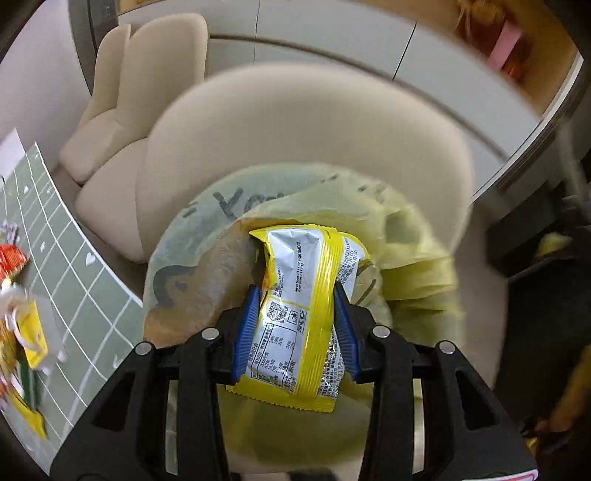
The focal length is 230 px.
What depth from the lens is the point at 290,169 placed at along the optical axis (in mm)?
165

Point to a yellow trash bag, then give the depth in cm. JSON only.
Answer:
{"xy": [414, 266], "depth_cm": 15.3}

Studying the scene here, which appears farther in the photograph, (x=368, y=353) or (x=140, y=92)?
(x=140, y=92)

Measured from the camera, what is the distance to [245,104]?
141 mm

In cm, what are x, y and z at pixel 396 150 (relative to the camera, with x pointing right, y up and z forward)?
(9.1, 7.6, 17.6)

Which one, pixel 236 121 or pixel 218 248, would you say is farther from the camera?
pixel 236 121

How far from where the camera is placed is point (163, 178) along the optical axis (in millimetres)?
147

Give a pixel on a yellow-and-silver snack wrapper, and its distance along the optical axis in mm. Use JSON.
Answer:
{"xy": [299, 318], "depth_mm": 110}

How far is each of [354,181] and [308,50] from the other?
553 mm

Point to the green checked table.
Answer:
(74, 266)

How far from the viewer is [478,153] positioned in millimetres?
457

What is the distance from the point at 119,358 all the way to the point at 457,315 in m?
0.27

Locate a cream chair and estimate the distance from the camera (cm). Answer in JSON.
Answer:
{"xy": [296, 130], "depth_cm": 16.0}

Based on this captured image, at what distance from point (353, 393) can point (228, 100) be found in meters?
0.22

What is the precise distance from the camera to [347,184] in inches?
6.38

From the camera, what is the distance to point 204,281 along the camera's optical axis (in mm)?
112

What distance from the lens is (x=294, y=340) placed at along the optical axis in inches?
4.19

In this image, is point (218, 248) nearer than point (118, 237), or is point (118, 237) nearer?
point (218, 248)

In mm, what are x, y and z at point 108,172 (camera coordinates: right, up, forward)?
(-668, 230, 594)

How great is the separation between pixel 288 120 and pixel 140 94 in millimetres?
720

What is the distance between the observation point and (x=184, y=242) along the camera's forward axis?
0.393ft
